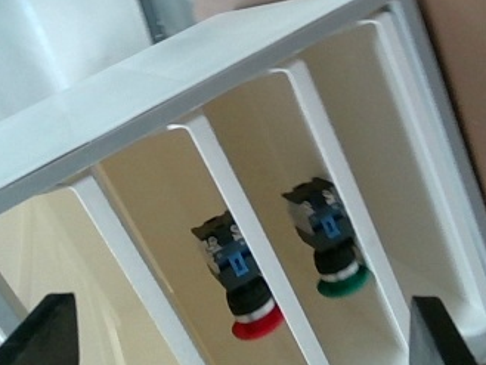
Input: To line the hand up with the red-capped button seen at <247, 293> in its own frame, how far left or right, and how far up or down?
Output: 10 mm left; 71 mm down
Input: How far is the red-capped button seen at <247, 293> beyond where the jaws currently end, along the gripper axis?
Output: 195 mm
